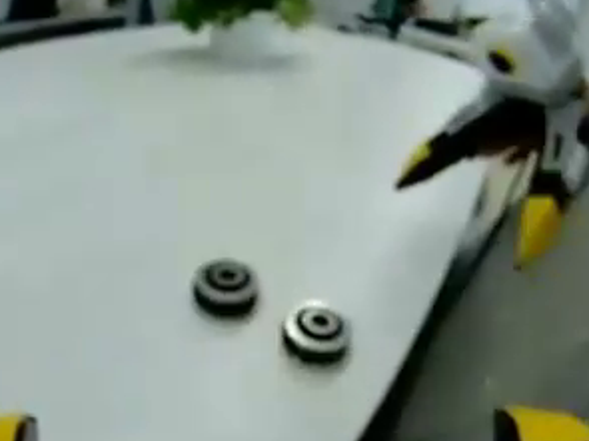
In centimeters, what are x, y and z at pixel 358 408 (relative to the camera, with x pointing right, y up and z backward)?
(3.8, -10.7, -22.5)

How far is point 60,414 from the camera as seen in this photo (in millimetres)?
182

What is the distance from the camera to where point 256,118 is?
602 mm

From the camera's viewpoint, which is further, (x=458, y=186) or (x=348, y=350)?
(x=458, y=186)

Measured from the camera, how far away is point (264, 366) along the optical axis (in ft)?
0.791

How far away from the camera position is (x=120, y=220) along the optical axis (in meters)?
0.339

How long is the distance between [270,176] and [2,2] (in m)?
2.255

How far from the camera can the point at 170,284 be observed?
286 mm

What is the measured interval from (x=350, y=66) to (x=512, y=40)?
908 millimetres

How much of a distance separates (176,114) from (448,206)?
38.8 cm

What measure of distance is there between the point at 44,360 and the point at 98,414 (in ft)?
0.167

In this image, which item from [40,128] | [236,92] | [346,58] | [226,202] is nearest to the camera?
[226,202]

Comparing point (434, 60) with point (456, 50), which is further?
point (456, 50)

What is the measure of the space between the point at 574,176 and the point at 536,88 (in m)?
0.069

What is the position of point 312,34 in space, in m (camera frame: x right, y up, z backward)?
(0.084, 0.759, -1.623)

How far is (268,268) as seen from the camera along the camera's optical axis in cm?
32.0

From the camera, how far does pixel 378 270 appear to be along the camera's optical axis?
0.340 m

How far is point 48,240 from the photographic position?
299mm

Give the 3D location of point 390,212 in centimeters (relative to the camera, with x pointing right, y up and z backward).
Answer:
(9.8, 0.8, -42.5)

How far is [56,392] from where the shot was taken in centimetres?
19.3

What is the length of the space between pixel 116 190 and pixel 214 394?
24.0 centimetres

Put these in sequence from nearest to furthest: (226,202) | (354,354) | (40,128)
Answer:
1. (354,354)
2. (226,202)
3. (40,128)

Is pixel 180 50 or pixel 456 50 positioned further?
pixel 456 50
